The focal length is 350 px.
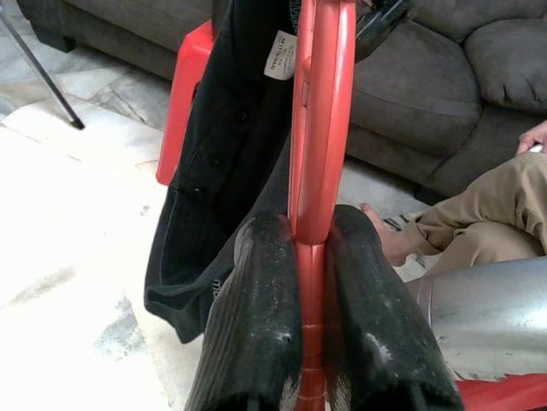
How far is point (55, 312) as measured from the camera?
0.724 meters

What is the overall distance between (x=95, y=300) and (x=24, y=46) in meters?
0.707

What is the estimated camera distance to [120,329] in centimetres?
73.6

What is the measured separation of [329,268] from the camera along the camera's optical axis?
75 mm

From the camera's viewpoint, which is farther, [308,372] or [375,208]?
[375,208]

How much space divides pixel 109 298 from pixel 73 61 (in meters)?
0.965

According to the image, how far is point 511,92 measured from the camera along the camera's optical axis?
0.967m

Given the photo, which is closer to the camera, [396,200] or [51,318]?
[51,318]

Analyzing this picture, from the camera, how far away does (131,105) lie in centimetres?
119.3

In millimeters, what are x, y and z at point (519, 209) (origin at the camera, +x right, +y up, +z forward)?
(397, -5, 570)

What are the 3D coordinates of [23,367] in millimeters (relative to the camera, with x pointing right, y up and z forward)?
(-485, -306, 650)

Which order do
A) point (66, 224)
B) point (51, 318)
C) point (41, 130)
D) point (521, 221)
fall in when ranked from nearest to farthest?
1. point (521, 221)
2. point (51, 318)
3. point (66, 224)
4. point (41, 130)

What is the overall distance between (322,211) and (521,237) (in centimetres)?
64.1

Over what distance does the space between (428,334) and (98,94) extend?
1.362 m

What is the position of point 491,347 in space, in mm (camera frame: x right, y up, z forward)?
(170, -112, 275)

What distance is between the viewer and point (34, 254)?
78.8 centimetres

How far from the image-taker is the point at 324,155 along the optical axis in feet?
0.236

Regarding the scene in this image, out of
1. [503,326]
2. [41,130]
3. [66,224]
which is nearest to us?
[503,326]

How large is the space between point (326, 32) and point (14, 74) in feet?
4.745

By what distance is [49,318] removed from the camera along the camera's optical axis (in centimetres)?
71.4

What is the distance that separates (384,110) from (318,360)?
1.061m

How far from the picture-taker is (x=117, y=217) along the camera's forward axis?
902 mm

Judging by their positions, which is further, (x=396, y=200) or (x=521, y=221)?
(x=396, y=200)
